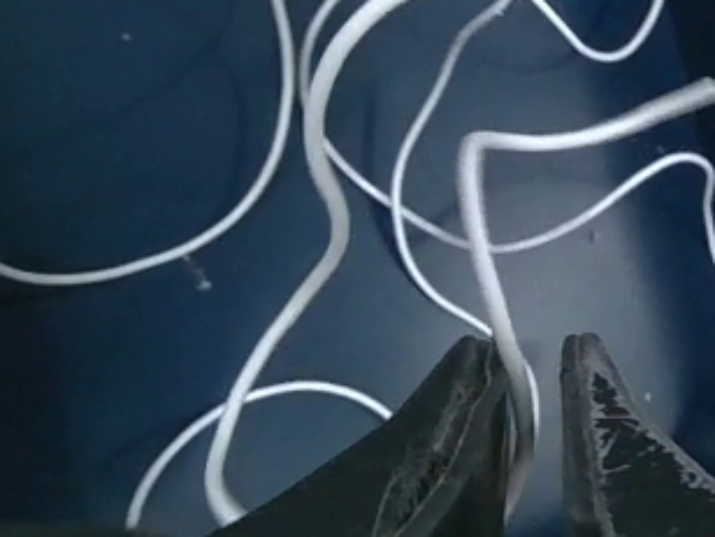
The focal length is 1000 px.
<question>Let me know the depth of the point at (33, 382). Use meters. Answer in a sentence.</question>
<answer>Relative to the camera, the point at (33, 382) sits at a depth of 0.214 m.</answer>
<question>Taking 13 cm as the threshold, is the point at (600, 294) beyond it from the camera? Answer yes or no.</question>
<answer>yes</answer>
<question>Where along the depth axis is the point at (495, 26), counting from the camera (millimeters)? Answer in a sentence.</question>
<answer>From the lens, the point at (495, 26) is about 242 mm away.</answer>
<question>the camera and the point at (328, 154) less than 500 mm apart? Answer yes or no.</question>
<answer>yes</answer>
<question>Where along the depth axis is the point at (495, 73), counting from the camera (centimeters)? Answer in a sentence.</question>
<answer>The point at (495, 73) appears at a camera distance of 24.2 cm.</answer>
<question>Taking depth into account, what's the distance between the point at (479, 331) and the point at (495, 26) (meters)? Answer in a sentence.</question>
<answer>Going straight from the point at (479, 331) to the point at (495, 26) covers 0.074 m.</answer>
